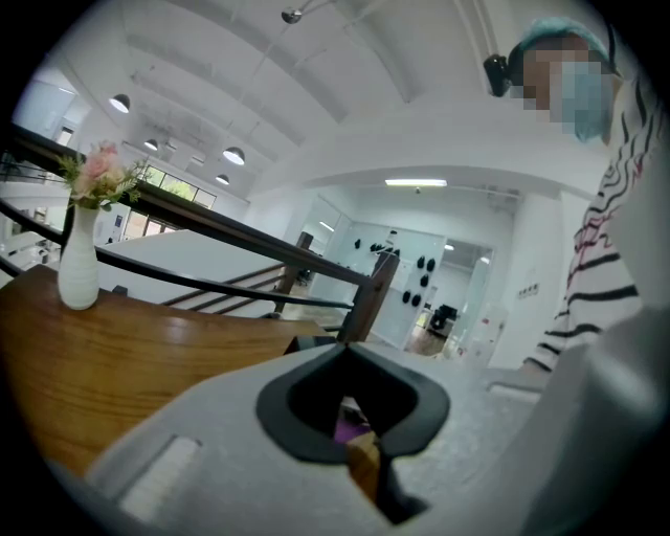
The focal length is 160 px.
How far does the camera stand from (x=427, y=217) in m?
3.737

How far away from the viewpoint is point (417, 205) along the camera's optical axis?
390.2 cm

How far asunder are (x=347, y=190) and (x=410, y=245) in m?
2.616

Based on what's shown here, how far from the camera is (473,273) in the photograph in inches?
144.28

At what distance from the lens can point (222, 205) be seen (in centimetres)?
449.6

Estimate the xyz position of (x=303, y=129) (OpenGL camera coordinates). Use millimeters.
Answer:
(-990, 3773, -3414)

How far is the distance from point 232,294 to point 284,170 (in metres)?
4.301

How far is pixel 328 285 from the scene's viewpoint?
427.0cm

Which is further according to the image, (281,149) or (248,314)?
(281,149)

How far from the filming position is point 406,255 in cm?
414.8

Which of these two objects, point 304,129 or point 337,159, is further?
point 304,129

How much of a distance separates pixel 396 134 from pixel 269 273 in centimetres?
273.5

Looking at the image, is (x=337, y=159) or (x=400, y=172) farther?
(x=337, y=159)

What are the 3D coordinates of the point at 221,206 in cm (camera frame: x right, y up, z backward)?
(-404.2, 210.9, -447.6)

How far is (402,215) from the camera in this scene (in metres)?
4.134

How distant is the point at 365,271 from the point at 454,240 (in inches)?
99.17

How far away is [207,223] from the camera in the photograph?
1.600 feet

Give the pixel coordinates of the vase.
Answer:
(79, 271)
